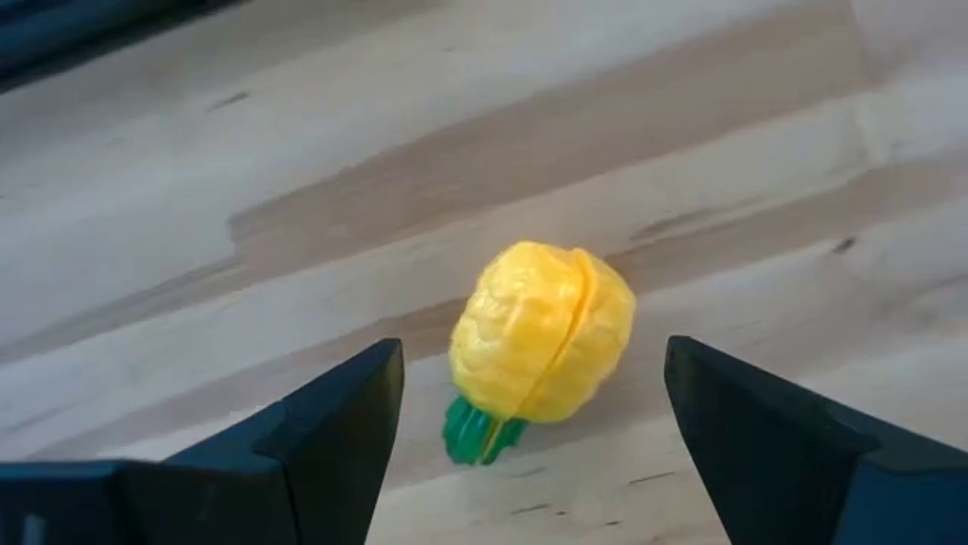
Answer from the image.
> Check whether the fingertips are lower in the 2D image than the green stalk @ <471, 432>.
No.
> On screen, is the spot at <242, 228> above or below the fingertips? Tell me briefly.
The spot at <242, 228> appears above the fingertips in the frame.
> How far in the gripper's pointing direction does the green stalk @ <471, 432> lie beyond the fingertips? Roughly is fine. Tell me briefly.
0.03m along the approach axis.
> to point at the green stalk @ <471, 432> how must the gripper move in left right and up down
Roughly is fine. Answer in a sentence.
Move 0.02m to the left and 0.04m down to align with the green stalk @ <471, 432>.
